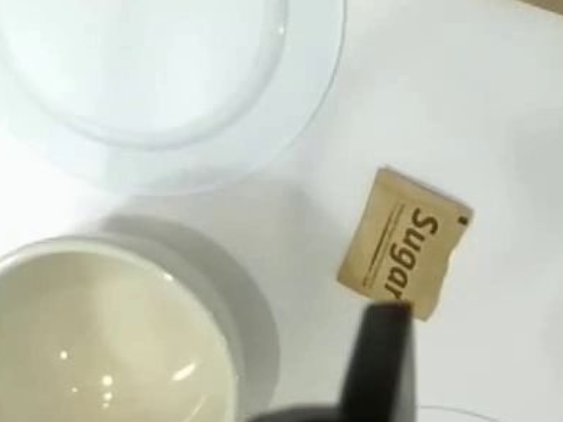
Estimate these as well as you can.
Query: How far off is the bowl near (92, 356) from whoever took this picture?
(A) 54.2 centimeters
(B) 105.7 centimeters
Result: (A)
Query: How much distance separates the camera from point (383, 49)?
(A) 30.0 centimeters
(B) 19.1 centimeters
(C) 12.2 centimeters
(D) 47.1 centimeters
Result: (D)
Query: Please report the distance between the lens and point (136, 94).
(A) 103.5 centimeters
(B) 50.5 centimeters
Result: (B)
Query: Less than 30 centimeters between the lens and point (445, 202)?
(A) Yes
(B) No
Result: (B)
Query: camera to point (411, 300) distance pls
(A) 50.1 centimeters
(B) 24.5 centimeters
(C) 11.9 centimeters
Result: (A)
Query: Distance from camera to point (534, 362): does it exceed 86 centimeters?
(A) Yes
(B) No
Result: (B)
